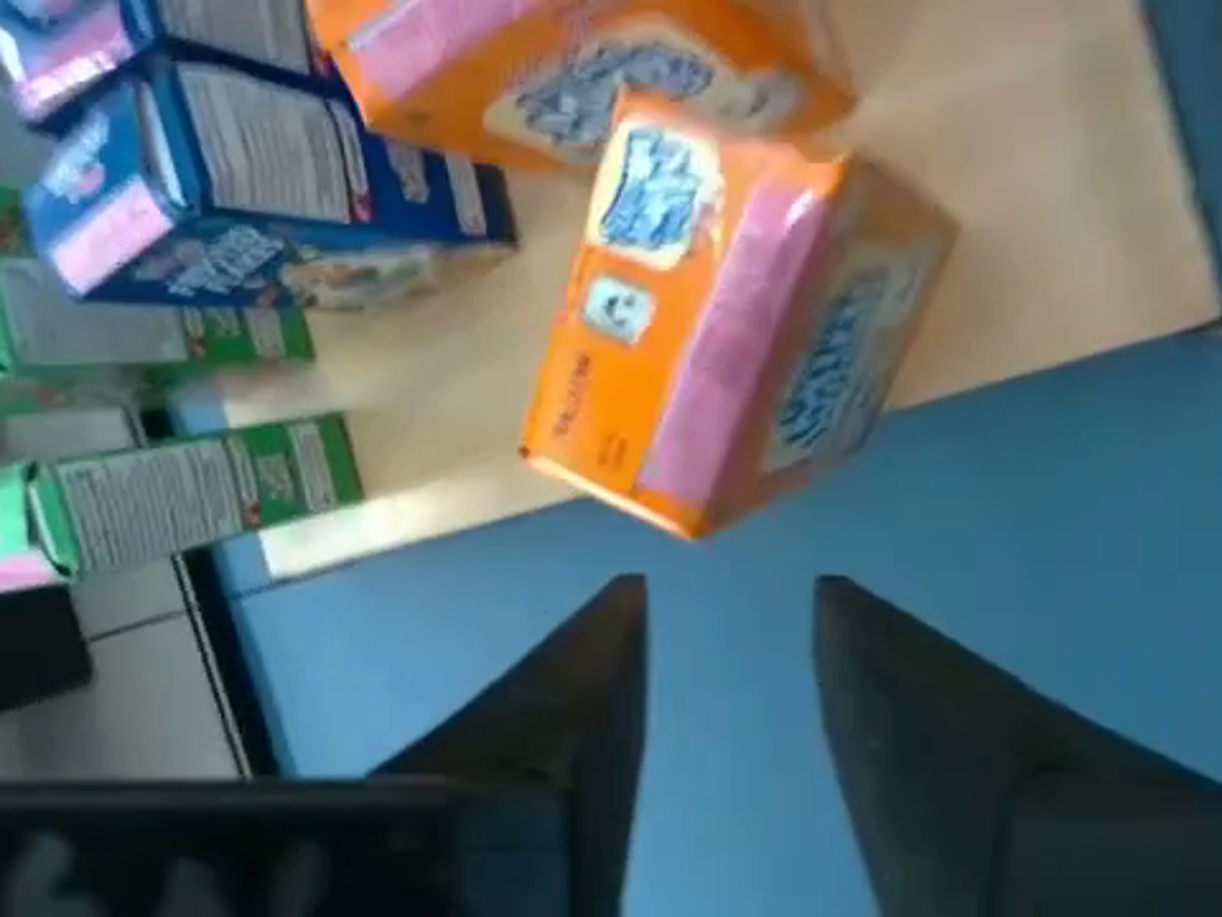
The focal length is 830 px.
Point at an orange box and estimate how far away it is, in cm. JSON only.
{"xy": [759, 263], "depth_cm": 13.2}
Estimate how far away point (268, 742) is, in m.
0.495
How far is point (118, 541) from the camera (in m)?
0.270
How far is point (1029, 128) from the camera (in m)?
0.216
